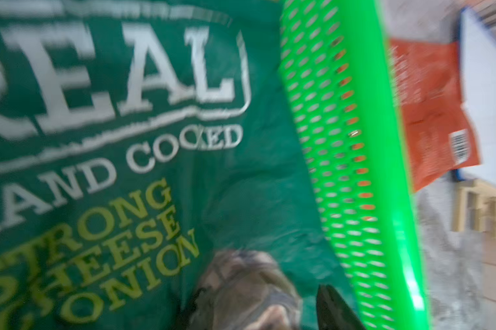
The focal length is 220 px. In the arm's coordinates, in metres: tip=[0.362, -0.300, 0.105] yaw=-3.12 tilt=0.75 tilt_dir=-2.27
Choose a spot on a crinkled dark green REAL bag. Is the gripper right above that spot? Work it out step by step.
Crinkled dark green REAL bag: at (132, 172)
Where the gripper would land: (234, 269)
Offset right in the picture ≈ -0.050 m
Offset up in the picture ≈ 0.050 m
Picture right, in the arm's axes = (cos(yaw), sin(yaw)) = (cos(-3.12), sin(-3.12)) = (-1.000, -0.022)
Picture up, in the arm's axes = (-sin(yaw), cos(yaw)) = (0.022, -1.000)
Move = offset right · picture right + offset up · picture up = -0.050 · (-1.000, -0.022) + 0.050 · (0.022, -1.000) = (0.051, -0.049) m
New position = tip + move = (0.362, -0.300) + (0.051, -0.049) = (0.413, -0.349) m
Distance to move = √(0.051² + (-0.049)²) = 0.071 m
Lined up (within 0.02 m)? 0.071 ≥ 0.02, so no
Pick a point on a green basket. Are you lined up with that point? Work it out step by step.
Green basket: at (335, 70)
Where the gripper would land: (234, 269)
Offset right in the picture ≈ 0.044 m
Offset up in the picture ≈ 0.104 m
Picture right, in the arm's axes = (cos(yaw), sin(yaw)) = (cos(-3.12), sin(-3.12)) = (-1.000, -0.022)
Picture up, in the arm's axes = (-sin(yaw), cos(yaw)) = (0.022, -1.000)
Move = offset right · picture right + offset up · picture up = 0.044 · (-1.000, -0.022) + 0.104 · (0.022, -1.000) = (-0.042, -0.105) m
New position = tip + move = (0.362, -0.300) + (-0.042, -0.105) = (0.320, -0.405) m
Distance to move = √((-0.042)² + (-0.105)²) = 0.113 m
Lined up (within 0.02 m)? 0.113 ≥ 0.02, so no
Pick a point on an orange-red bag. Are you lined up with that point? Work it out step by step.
Orange-red bag: at (438, 127)
Where the gripper would land: (234, 269)
Offset right in the picture ≈ 0.312 m
Offset up in the picture ≈ 0.118 m
Picture right, in the arm's axes = (cos(yaw), sin(yaw)) = (cos(-3.12), sin(-3.12)) = (-1.000, -0.022)
Picture up, in the arm's axes = (-sin(yaw), cos(yaw)) = (0.022, -1.000)
Move = offset right · picture right + offset up · picture up = 0.312 · (-1.000, -0.022) + 0.118 · (0.022, -1.000) = (-0.309, -0.125) m
New position = tip + move = (0.362, -0.300) + (-0.309, -0.125) = (0.053, -0.425) m
Distance to move = √((-0.309)² + (-0.125)²) = 0.333 m
Lined up (within 0.02 m)? 0.333 ≥ 0.02, so no
